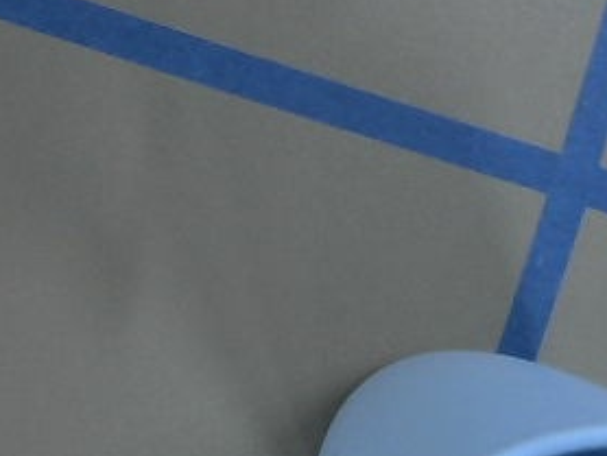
i need the depth for the surface at column 230, row 31
(in meters) Roughly is fine.
0.23 m.
i need the depth for the surface at column 97, row 271
(in meters) Roughly is fine.
0.23 m.
i need the depth for the surface at column 501, row 27
(in meters) Roughly is fine.
0.23 m.
i need the depth for the surface at column 337, row 64
(in meters) Roughly is fine.
0.23 m.
i need the depth for the surface at column 153, row 300
(in meters) Roughly is fine.
0.23 m.
i need the depth for the surface at column 177, row 55
(in meters) Roughly is fine.
0.23 m.
Calculate the distance from the surface at column 153, row 300 to the surface at column 177, row 55. (in meters) Roughly is fine.
0.06 m.
What's the camera depth reading for the surface at column 573, row 334 (meters)? Roughly is fine.
0.25 m.
